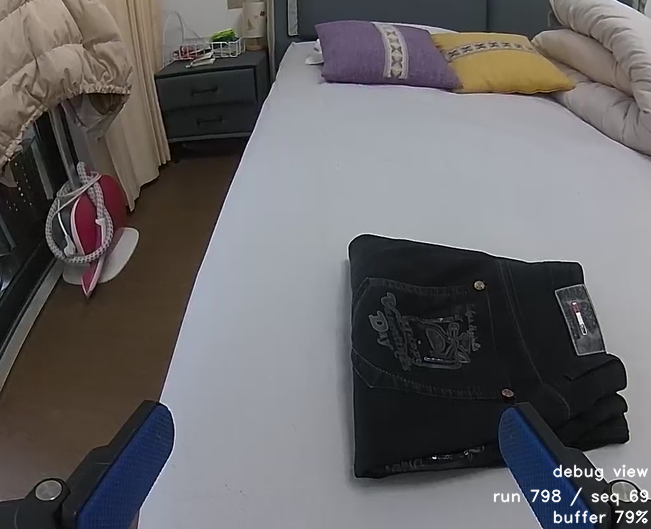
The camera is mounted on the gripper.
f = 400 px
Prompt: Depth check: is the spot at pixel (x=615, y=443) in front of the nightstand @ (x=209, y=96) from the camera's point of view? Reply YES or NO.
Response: YES

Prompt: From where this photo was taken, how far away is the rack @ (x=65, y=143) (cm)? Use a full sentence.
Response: The range from the camera to the rack @ (x=65, y=143) is 99.6 centimeters.

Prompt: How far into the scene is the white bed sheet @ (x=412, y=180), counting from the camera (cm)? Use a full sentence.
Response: In camera coordinates, the white bed sheet @ (x=412, y=180) has a depth of 61.7 centimeters.

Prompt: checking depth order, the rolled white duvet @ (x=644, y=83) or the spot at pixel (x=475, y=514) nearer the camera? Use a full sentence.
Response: Between the rolled white duvet @ (x=644, y=83) and the spot at pixel (x=475, y=514), the one that comes first in depth is the spot at pixel (x=475, y=514).

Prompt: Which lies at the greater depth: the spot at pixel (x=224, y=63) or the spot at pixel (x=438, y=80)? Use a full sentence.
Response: When the spot at pixel (x=224, y=63) and the spot at pixel (x=438, y=80) are compared by camera distance, the farther is the spot at pixel (x=224, y=63).

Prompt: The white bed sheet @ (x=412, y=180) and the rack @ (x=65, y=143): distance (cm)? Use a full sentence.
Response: The real-world distance between the white bed sheet @ (x=412, y=180) and the rack @ (x=65, y=143) is approximately 102.9 centimeters.

